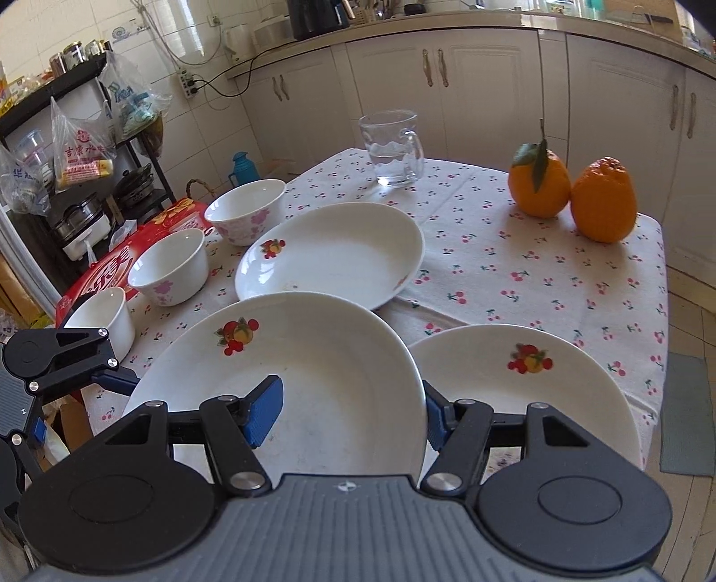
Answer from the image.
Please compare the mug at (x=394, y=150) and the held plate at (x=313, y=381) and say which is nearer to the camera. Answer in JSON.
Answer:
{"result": "held plate"}
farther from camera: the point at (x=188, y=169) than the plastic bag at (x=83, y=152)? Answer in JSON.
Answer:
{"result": true}
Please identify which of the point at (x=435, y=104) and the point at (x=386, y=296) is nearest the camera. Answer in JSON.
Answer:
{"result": "point at (x=386, y=296)"}
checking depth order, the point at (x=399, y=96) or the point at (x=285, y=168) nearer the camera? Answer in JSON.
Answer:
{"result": "point at (x=399, y=96)"}
